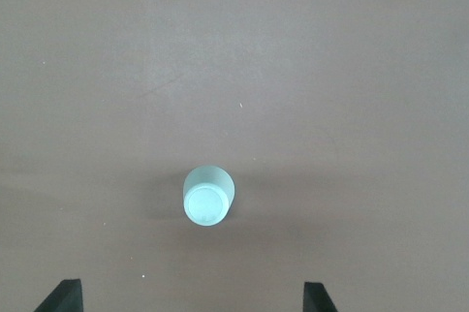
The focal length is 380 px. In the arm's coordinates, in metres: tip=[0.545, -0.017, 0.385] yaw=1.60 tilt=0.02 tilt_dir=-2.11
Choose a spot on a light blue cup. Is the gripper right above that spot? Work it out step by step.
Light blue cup: at (209, 186)
Where the gripper would land: (216, 169)
Error right in the picture ≈ -0.006 m
Error up in the picture ≈ -0.012 m
Picture right, in the arm's axes = (cos(yaw), sin(yaw)) = (cos(1.60), sin(1.60)) = (-0.029, 1.000)
Picture up, in the arm's axes = (-sin(yaw), cos(yaw)) = (-1.000, -0.029)
Move = error right × picture right + error up × picture up = -0.006 × (-0.029, 1.000) + (-0.012) × (-1.000, -0.029) = (0.012, -0.006) m
Goal = tip + move = (0.545, -0.017) + (0.012, -0.006) = (0.557, -0.023) m
Length of the move = √(0.012² + (-0.006)²) = 0.013 m
Lined up (within 0.02 m)? 0.013 < 0.02, so yes
